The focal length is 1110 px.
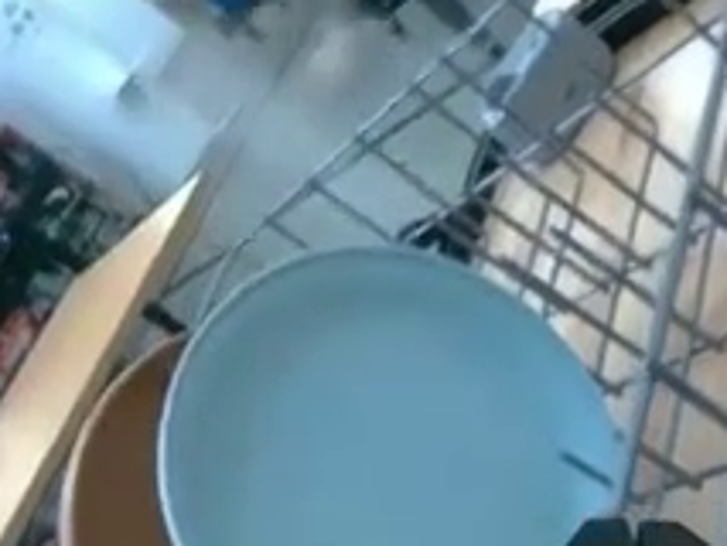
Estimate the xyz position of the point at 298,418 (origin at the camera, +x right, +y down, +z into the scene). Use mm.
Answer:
(-23, 55, 421)

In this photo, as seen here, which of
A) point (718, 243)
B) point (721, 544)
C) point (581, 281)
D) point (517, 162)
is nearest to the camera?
point (721, 544)

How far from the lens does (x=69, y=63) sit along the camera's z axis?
16.246 ft

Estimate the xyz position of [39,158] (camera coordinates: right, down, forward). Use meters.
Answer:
(-0.849, -0.296, 3.161)

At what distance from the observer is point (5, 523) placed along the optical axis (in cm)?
191.1

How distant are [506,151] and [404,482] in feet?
1.40

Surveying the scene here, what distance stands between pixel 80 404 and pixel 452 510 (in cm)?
171.7

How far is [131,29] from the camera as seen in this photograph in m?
5.00

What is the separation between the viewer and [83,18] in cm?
495.9

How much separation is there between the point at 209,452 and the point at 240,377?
32 millimetres

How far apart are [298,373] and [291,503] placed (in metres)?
0.05

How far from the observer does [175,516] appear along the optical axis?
379 mm

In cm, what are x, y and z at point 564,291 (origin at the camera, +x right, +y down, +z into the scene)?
(12.2, 1.2, 66.1)

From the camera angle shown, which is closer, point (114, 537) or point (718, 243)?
point (114, 537)

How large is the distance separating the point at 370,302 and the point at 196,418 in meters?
0.09

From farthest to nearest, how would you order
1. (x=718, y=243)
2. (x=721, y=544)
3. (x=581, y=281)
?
(x=581, y=281)
(x=718, y=243)
(x=721, y=544)

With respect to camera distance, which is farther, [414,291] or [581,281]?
[581,281]

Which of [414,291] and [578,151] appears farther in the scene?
[578,151]

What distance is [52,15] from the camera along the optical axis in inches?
193.70

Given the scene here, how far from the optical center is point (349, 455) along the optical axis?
0.42 meters

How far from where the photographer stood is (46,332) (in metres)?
2.72

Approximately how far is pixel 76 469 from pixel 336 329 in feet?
0.37

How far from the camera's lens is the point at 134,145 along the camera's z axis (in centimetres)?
498.5
